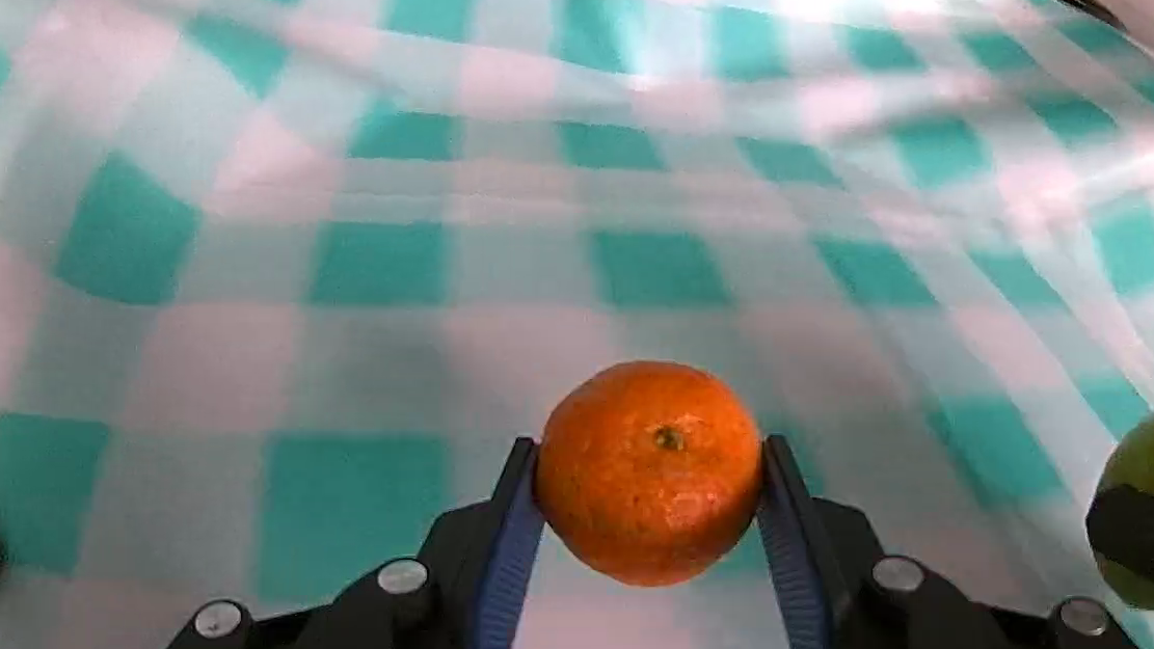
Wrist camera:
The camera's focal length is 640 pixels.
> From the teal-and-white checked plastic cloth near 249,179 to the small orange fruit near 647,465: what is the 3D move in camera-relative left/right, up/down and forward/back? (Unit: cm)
Right by 18.1 centimetres / down by 8.0 centimetres / back by 14.7 centimetres.
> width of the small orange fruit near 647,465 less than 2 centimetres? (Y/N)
N.
